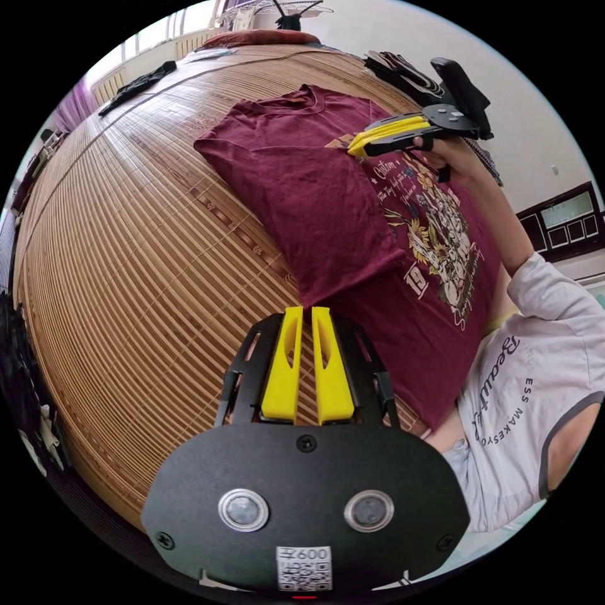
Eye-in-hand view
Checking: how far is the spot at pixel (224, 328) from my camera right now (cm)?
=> 23.7 centimeters or so.
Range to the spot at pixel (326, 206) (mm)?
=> The spot at pixel (326, 206) sits about 276 millimeters away.
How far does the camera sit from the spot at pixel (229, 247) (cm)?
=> Approximately 25.0 centimeters.
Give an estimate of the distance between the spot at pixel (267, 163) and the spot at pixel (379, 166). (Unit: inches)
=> About 10.1 inches apart.
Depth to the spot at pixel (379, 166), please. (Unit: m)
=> Estimated at 0.316 meters.
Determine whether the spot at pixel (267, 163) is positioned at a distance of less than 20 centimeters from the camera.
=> no
